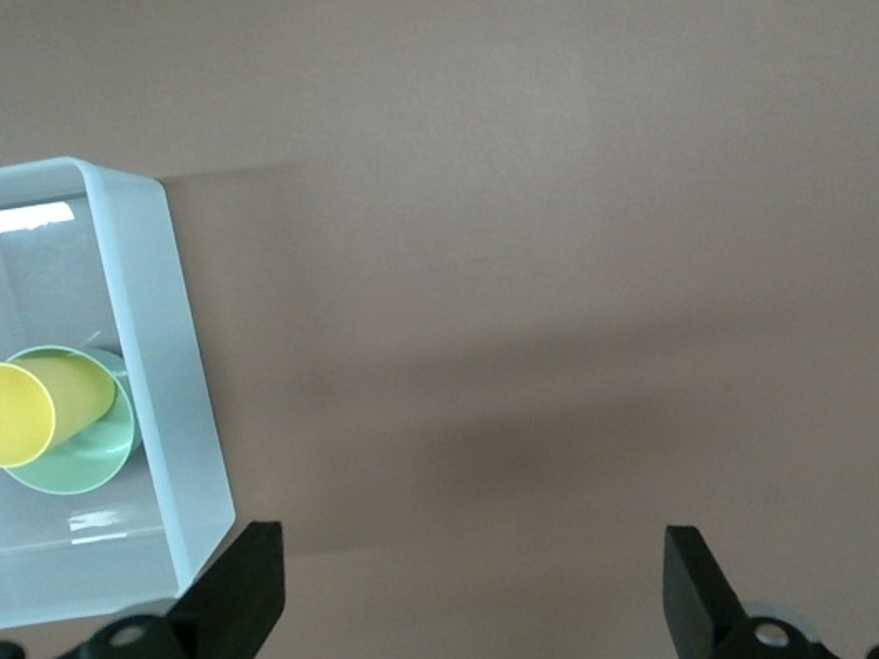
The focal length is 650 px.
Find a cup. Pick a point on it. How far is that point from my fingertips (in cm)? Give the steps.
Where the fingertips would meet: at (477, 535), depth ≈ 16.4 cm
Cup: at (40, 400), depth ≈ 46.2 cm
Ahead = object depth - fingertip depth = 46.2 - 16.4 = 29.8 cm
Right of the fingertips ≈ -33.4 cm
Down from the fingertips ≈ 1.6 cm
Distance = sqrt(ahead^2 + right^2 + down^2) = sqrt(29.8^2 + (-33.4)^2 + 1.6^2) = 44.8 cm
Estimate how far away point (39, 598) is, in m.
0.494
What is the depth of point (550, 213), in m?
0.517
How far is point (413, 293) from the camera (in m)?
0.532
